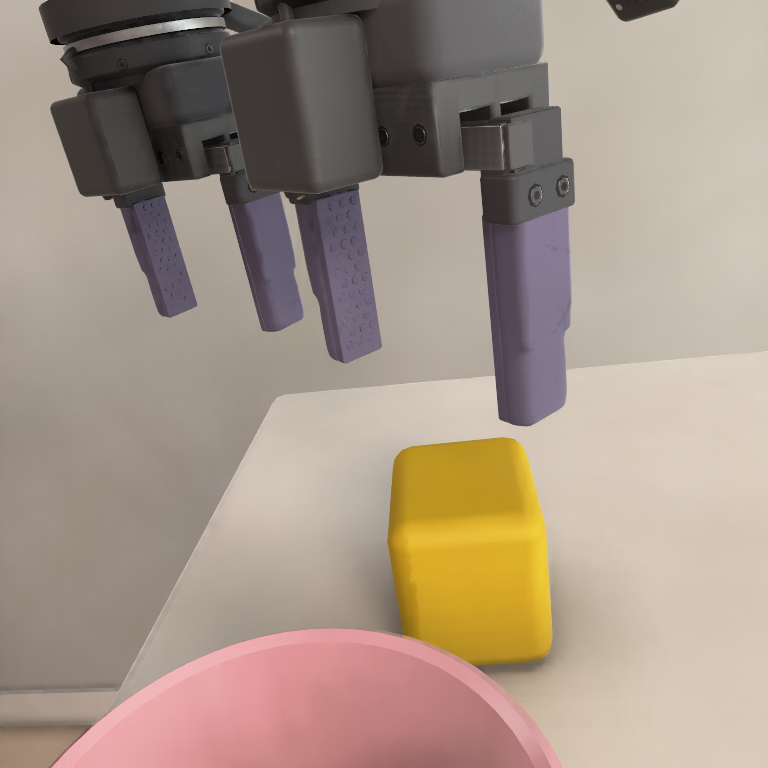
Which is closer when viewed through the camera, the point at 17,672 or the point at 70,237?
the point at 70,237

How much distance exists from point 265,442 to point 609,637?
0.23 meters

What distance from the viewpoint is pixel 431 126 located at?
15.6cm

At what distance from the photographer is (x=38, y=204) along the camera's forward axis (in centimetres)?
102.1

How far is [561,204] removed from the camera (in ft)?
0.54

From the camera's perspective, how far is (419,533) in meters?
0.22

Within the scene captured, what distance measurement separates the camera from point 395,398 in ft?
1.47

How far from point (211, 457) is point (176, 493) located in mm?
100

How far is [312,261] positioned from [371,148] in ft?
0.23

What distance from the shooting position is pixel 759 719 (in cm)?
21.2

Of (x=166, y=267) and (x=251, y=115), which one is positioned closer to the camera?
(x=251, y=115)

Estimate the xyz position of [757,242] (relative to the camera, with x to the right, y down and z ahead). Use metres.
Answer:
(0.492, -0.186, 0.948)

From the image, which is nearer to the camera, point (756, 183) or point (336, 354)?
point (336, 354)

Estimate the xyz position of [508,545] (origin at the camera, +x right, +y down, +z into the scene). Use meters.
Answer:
(0.038, 0.049, 0.218)

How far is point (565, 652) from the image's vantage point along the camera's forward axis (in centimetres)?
24.5

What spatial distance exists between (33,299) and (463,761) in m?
1.11

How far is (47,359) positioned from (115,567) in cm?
40.5

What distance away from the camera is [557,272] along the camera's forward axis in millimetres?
172

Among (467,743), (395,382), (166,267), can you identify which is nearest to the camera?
(467,743)

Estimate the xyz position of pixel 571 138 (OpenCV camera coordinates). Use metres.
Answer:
(0.239, -0.312, 0.916)

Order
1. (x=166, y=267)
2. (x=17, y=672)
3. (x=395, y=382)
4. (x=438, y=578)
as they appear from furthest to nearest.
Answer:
(x=17, y=672) > (x=395, y=382) > (x=166, y=267) > (x=438, y=578)

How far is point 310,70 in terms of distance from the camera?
153 mm

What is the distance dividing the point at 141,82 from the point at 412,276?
763 millimetres
